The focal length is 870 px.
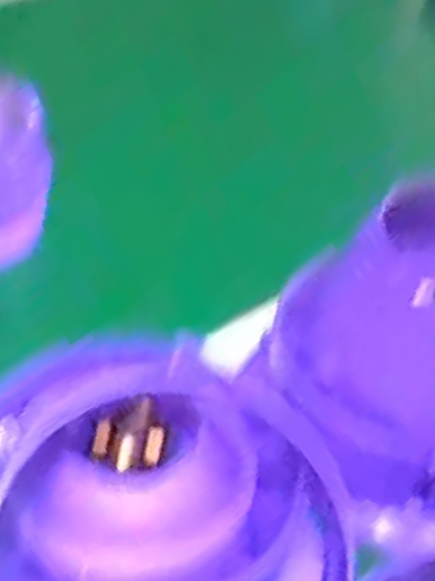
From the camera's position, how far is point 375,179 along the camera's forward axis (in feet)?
4.100

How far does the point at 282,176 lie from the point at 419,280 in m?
0.995

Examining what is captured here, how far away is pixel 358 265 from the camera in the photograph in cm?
38.4

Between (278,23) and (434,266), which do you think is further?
(278,23)

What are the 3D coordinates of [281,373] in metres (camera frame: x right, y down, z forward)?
(0.028, 0.037, 0.386)

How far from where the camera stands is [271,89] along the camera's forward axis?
1.272m

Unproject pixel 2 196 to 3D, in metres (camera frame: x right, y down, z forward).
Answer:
(-0.115, -0.049, 0.481)

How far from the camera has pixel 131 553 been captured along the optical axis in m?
0.289

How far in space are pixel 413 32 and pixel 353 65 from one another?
129 mm

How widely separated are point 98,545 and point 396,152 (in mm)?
962

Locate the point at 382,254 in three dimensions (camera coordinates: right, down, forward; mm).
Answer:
(71, -15, 382)

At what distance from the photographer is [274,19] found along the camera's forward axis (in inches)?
47.35

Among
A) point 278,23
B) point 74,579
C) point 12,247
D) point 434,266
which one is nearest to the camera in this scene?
point 74,579

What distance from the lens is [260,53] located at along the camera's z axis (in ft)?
4.116

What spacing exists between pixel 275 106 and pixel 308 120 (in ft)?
0.190

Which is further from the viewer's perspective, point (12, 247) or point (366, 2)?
point (366, 2)

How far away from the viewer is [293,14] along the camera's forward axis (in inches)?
46.42

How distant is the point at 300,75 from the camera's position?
122.1 centimetres

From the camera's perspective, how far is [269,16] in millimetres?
1207

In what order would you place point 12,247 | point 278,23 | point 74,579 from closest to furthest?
1. point 74,579
2. point 12,247
3. point 278,23

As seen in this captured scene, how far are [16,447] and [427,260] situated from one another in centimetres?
19.3

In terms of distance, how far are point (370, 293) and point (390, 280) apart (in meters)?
0.010
